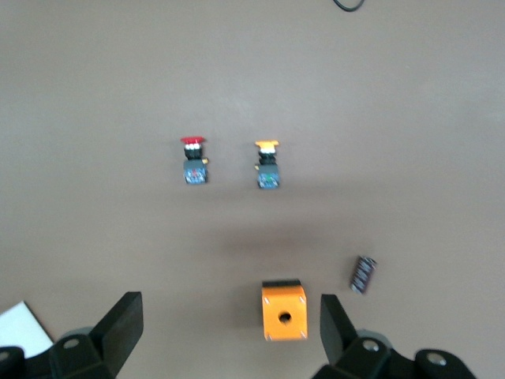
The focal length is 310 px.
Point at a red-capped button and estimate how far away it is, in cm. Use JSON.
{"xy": [193, 162], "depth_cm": 51.0}
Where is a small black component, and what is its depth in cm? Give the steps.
Position in the image: (362, 275)
Edge pixels: (356, 292), (368, 257)
Span in pixels = √((368 − 356)² + (292 − 257)²) = 37 px
Real span ≈ 6.8 cm
Depth = focal length × real span ÷ span in pixels = 310 × 6.8 ÷ 37 = 57.0 cm
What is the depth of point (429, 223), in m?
0.55
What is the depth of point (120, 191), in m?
0.55
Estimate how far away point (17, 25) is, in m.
0.50
